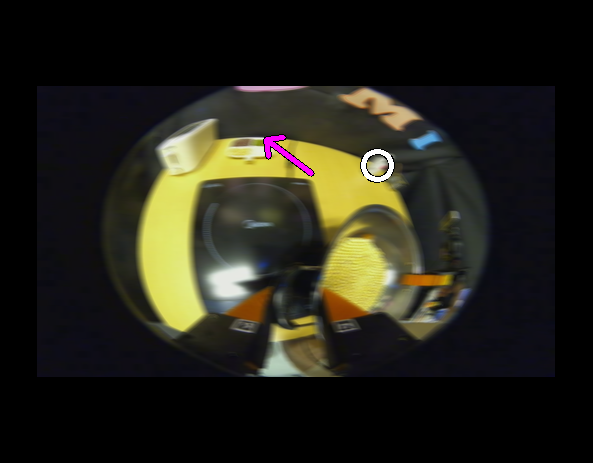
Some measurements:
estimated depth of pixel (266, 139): 0.348 metres.
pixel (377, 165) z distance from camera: 0.388 metres.
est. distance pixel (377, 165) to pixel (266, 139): 0.457 metres.
